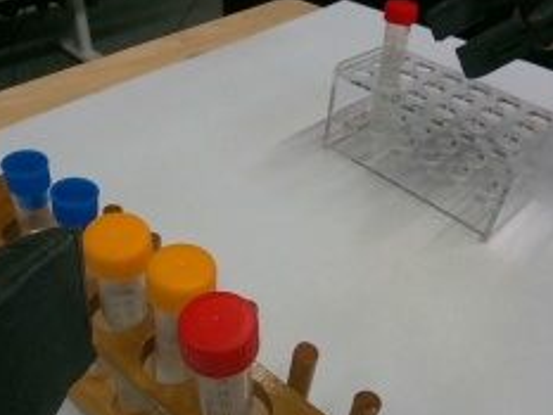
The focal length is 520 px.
(1) In the camera's view, which way would the red cap located at (219,340) need to slide to line up with the orange cap located at (119,233): right or left?
Solution: Left.
(2) If this photo were printed on thin paper and viewed through the back against a light, would the red cap located at (219,340) appear to the right or left of the orange cap located at (119,233)?
Solution: Left.
(3) Discarding the one that sits higher in the picture, which of the orange cap located at (119,233) or the red cap located at (219,340) is kept?
Solution: The red cap.
